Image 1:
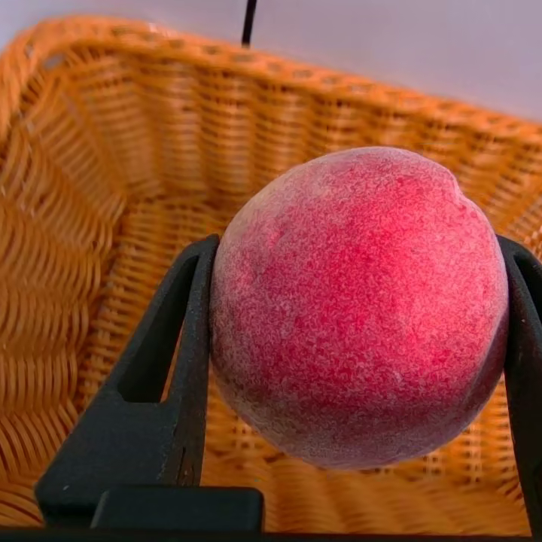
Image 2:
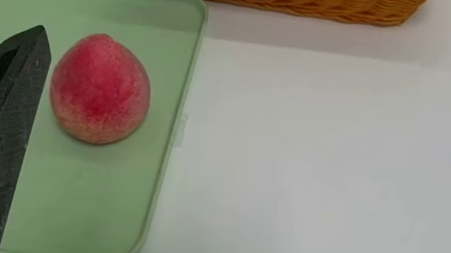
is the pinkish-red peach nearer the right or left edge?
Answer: Left
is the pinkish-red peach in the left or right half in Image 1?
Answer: Right
